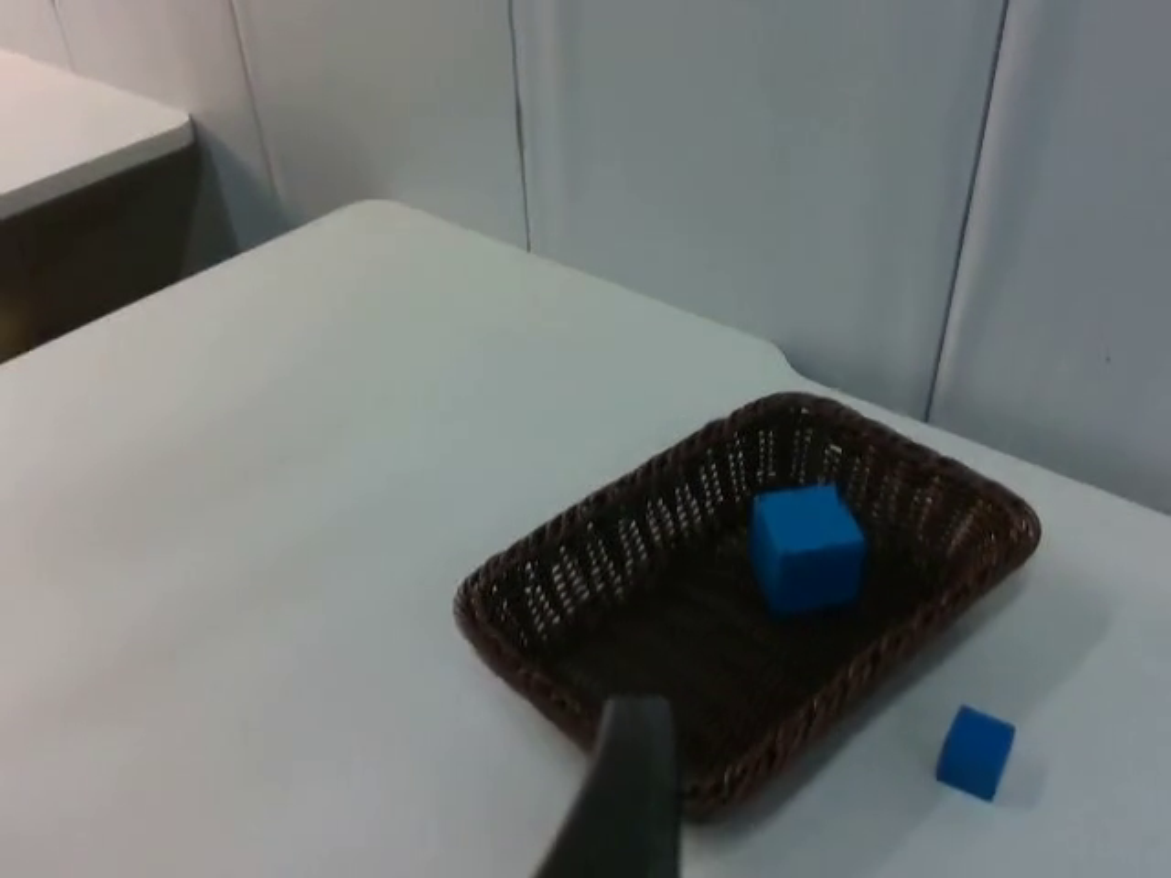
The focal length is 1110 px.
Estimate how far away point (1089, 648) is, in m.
0.637
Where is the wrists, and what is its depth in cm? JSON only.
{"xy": [624, 805], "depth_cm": 8.9}
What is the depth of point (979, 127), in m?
0.694
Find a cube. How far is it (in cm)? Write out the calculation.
Position in the image: (805, 546)
Opposite edges: (797, 487), (818, 611)
Apparent size = sqrt((818 - 797)**2 + (611 - 487)**2) = 126 px
Physical size ~ 7.2 cm
Depth = focal length * physical size / apparent size = 1110 * 7.2 / 126 = 63.4 cm
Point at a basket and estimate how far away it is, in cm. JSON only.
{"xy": [623, 491], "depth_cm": 64.4}
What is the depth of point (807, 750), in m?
0.528
